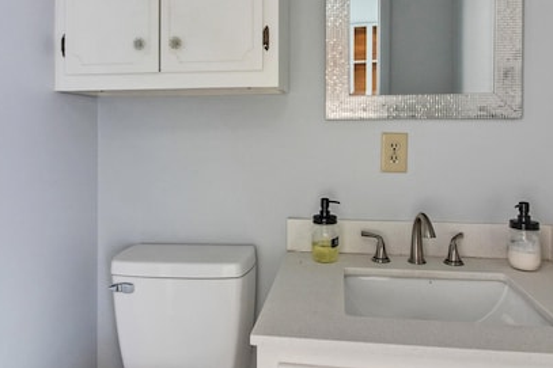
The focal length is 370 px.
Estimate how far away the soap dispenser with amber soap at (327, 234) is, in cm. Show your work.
Endpoints: (325, 197), (325, 263)
Actual span ≈ 20.0 cm
Apparent span = 263 - 197 = 66 px
Distance from the camera = focal length × actual span / apparent span = 370 × 20.0 / 66 = 112.1 cm
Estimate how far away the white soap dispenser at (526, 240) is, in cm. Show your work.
Endpoints: (524, 200), (524, 271)
Actual span ≈ 19.8 cm
Apparent span = 271 - 200 = 71 px
Distance from the camera = focal length × actual span / apparent span = 370 × 19.8 / 71 = 103.2 cm
